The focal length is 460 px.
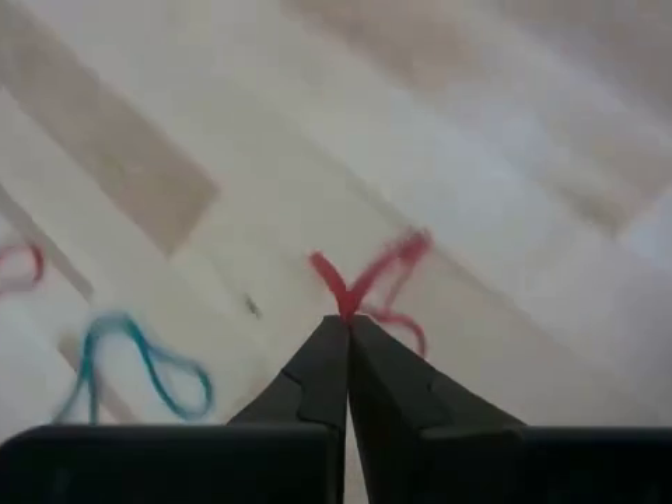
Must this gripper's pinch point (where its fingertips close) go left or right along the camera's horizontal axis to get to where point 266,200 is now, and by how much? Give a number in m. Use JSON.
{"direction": "left", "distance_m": 0.036}

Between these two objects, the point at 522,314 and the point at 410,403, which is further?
the point at 522,314

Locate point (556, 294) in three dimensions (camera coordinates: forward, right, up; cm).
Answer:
(18.7, 8.8, -1.7)

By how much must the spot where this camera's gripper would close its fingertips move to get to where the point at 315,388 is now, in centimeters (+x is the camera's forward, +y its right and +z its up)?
(-4.1, -0.6, -0.1)

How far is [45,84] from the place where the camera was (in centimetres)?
25.5

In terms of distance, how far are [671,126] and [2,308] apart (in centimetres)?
34.7

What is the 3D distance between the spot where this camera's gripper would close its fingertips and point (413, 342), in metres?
0.098

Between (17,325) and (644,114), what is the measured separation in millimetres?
330

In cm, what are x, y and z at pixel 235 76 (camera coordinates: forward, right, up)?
(22.5, -5.0, 8.8)

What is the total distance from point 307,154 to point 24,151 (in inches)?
7.04

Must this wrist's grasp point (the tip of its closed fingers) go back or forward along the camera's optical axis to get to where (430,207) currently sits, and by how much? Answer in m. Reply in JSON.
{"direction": "forward", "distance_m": 0.090}

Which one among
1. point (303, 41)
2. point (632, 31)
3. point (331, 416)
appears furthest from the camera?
point (303, 41)

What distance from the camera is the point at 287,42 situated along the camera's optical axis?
0.717 ft

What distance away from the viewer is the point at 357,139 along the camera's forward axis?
0.685ft

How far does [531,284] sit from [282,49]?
15.6 cm

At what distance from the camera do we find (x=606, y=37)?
18.6 cm

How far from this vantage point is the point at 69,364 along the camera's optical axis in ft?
0.802

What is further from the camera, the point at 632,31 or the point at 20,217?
the point at 20,217

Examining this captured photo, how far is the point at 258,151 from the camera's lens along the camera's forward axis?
22.0cm

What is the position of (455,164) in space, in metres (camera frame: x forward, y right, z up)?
(0.198, 0.051, 0.037)

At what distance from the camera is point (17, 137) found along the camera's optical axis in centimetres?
25.9

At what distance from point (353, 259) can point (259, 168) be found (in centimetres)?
6.4

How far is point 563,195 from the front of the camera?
0.188 metres

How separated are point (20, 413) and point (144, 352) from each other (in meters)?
0.097

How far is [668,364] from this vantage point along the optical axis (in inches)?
6.98

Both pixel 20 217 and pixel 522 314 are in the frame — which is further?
pixel 20 217

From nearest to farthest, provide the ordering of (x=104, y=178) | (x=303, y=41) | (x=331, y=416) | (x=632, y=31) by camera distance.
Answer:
(x=331, y=416), (x=632, y=31), (x=303, y=41), (x=104, y=178)
